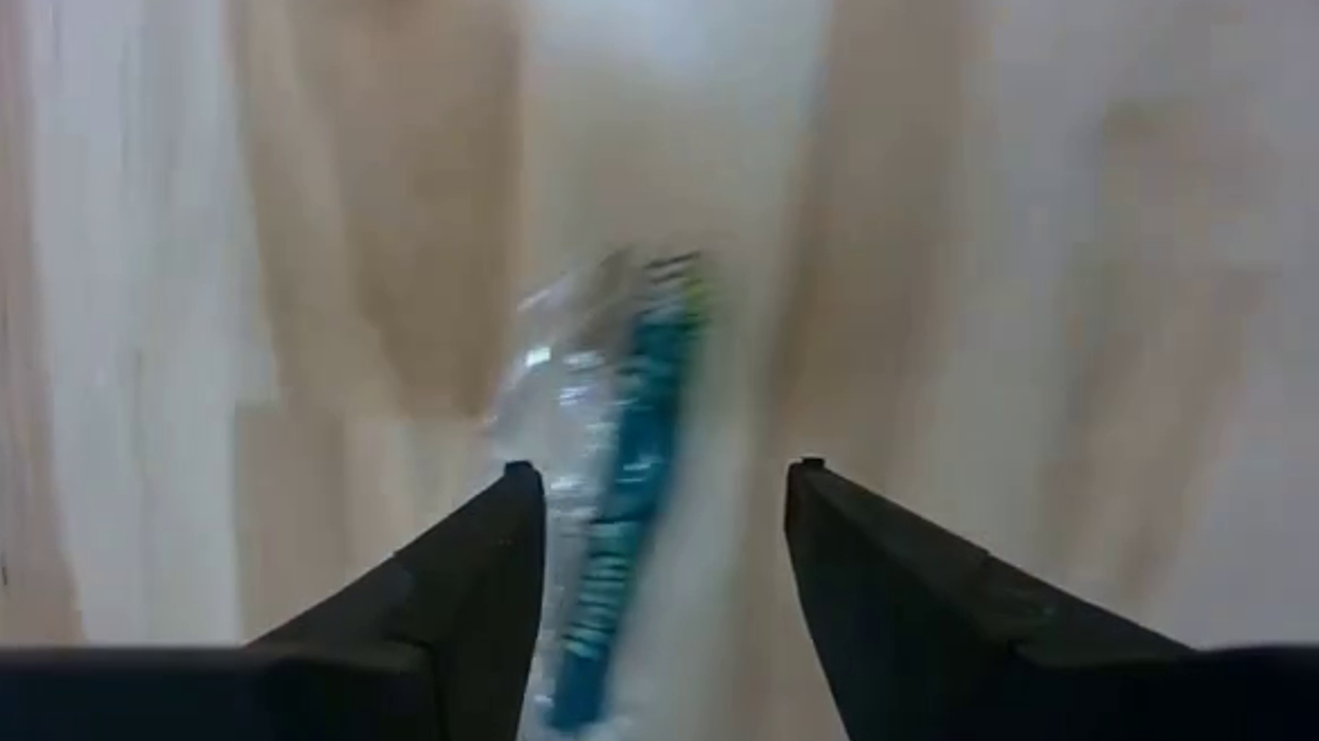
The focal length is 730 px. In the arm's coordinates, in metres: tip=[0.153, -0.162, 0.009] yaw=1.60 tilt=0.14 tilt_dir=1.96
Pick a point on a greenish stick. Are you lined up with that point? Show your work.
Greenish stick: at (615, 495)
Where the gripper would land: (646, 443)
Error right in the image ≈ -0.005 m
Error up in the image ≈ -0.010 m
Image right, in the arm's axes = (cos(yaw), sin(yaw)) = (cos(1.60), sin(1.60)) = (-0.029, 1.000)
Image up, in the arm's axes = (-sin(yaw), cos(yaw)) = (-1.000, -0.029)
Move = error right * image right + error up * image up = -0.005 * (-0.029, 1.000) + (-0.010) * (-1.000, -0.029) = (0.010, -0.005) m
Target = tip + move = (0.153, -0.162) + (0.010, -0.005) = (0.163, -0.167) m
Distance to move = sqrt(0.010^2 + (-0.005)^2) = 0.011 m
Lined up (within 0.02 m)? 0.011 < 0.02, so yes
